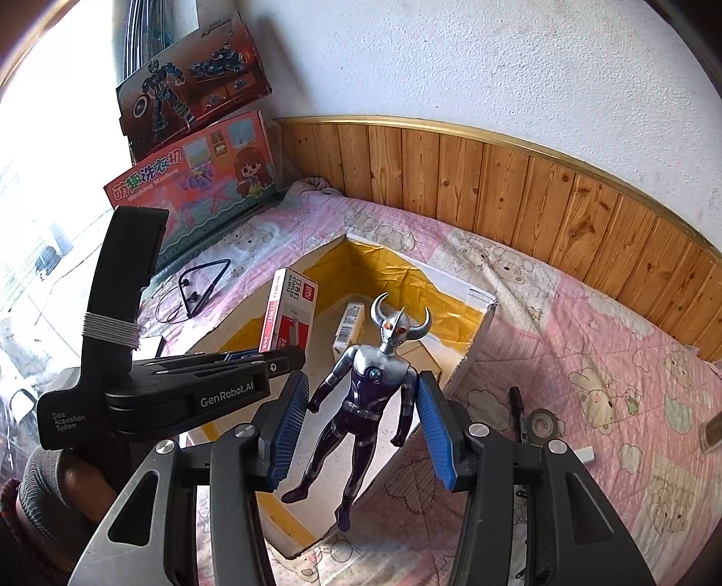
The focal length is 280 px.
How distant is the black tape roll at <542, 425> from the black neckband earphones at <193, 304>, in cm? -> Approx. 61.3 centimeters
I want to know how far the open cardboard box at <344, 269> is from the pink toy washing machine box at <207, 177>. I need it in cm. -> Approx. 52.8 centimeters
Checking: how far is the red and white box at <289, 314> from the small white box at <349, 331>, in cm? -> Approx. 14.3 centimeters
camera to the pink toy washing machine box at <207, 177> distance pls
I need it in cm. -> Approx. 61.1 centimeters
